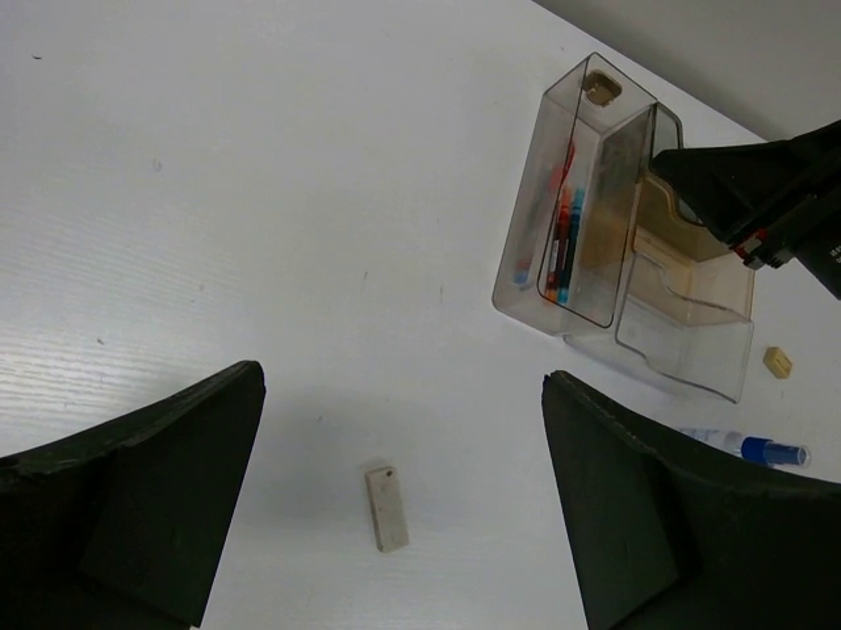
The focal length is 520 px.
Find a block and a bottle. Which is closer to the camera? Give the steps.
Block: at (386, 508), depth ~ 35.3 cm
Bottle: at (749, 448), depth ~ 40.3 cm
Comparison: 35.3 < 40.3
Closer: block
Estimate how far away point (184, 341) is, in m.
0.32
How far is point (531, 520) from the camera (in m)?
0.41
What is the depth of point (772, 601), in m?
0.06
